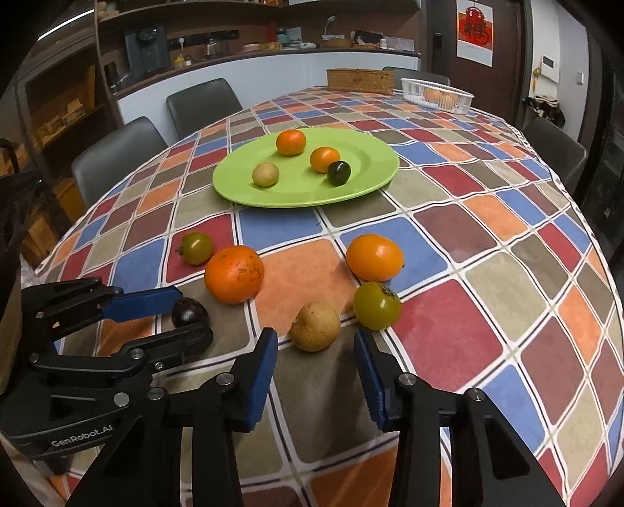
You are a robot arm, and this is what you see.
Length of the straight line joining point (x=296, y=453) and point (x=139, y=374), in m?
0.084 m
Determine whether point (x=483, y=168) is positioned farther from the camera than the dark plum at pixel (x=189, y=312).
yes
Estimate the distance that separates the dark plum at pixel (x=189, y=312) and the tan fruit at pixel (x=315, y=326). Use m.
0.077 m
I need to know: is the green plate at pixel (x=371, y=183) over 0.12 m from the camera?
yes
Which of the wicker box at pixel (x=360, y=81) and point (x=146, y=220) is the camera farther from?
the wicker box at pixel (x=360, y=81)
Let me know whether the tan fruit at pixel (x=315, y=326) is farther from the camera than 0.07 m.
yes
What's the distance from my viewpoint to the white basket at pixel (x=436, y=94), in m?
0.507 m
